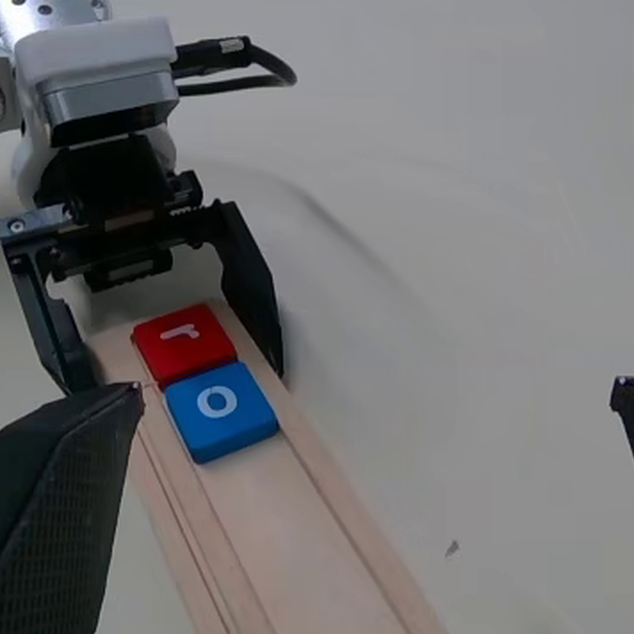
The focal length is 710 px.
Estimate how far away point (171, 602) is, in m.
0.212
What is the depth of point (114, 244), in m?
0.275
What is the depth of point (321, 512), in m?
0.230
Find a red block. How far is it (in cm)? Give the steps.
Position in the image: (186, 342)
Endpoints: (144, 358), (221, 329)
Size in pixels = √((221 - 144)² + (358 - 329)²) = 82 px
True size ≈ 3.2 cm
Depth = focal length × true size / size in pixels = 710 × 3.2 / 82 = 27.7 cm
